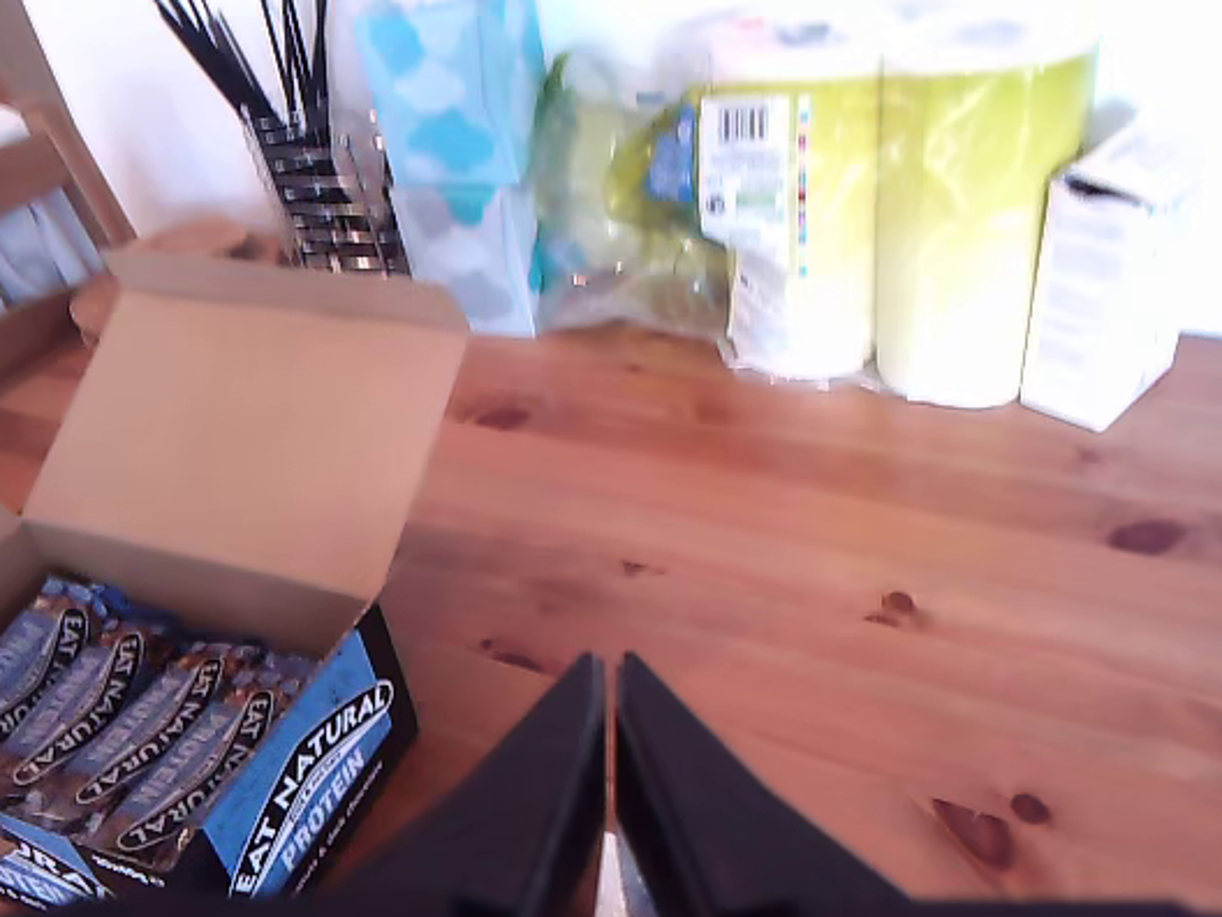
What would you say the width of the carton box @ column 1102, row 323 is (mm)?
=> About 80 millimeters, judging by the image.
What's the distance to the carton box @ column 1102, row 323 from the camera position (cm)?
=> About 61.1 centimeters from the camera.
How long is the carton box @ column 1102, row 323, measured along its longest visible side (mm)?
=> Probably 185 millimeters.
